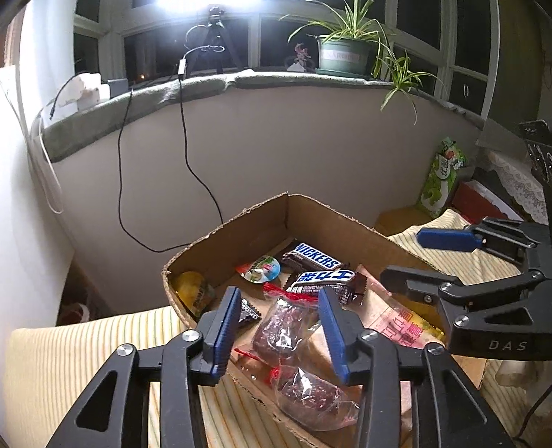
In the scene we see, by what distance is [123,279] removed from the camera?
1.719 feet

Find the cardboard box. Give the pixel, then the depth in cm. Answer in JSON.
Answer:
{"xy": [322, 217], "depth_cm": 24.4}

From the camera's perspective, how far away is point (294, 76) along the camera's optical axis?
39.3cm

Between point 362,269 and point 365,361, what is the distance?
168 mm

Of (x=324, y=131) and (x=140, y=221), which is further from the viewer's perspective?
(x=324, y=131)

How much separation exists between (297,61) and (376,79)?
0.66m

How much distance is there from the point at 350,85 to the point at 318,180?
10.15 inches

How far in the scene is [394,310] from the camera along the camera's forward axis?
164 mm

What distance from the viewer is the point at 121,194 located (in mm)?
397

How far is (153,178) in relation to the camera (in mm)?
410

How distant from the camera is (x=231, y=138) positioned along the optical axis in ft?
1.42

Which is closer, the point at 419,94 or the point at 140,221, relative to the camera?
the point at 140,221

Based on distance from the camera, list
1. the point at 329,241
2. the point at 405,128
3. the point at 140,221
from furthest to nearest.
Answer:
the point at 405,128 → the point at 140,221 → the point at 329,241

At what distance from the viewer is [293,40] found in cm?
87.9

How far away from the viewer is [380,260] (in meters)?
0.21

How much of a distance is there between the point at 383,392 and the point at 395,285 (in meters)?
0.10

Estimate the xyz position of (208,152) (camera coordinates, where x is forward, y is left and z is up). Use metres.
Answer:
(0.431, 0.137, 0.144)

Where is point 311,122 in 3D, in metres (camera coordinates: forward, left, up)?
(0.469, -0.077, 0.225)
